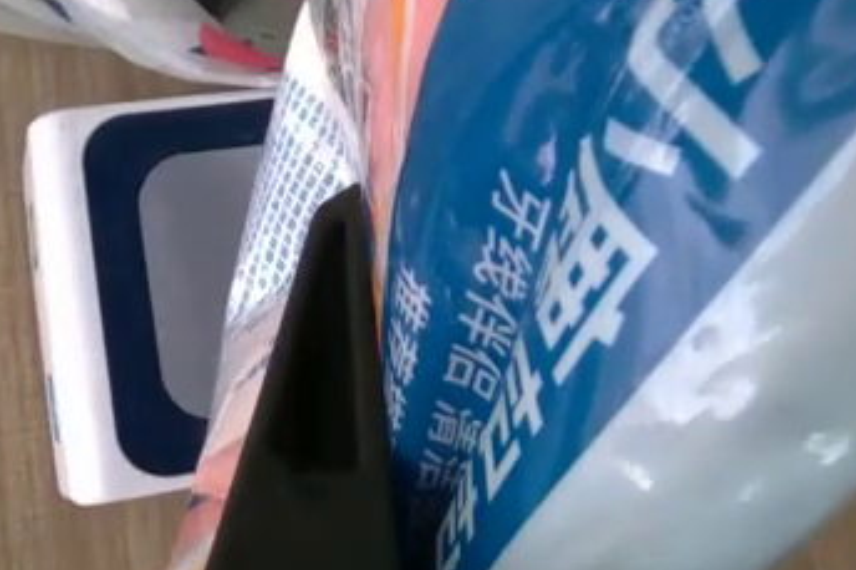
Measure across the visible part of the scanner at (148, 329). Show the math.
Actual size ≈ 9.4 cm
Edge pixels: (148, 100), (148, 496)
Size in pixels = 496 - 100 = 396 px
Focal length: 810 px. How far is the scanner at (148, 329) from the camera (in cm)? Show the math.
Distance from the camera = focal length × actual size / size in pixels = 810 × 9.4 / 396 = 19.2 cm
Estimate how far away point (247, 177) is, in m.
0.20
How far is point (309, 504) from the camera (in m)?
0.08
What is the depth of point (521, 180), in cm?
6.9
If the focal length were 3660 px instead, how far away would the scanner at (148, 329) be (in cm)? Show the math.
Distance from the camera = focal length × actual size / size in pixels = 3660 × 9.4 / 396 = 86.9 cm
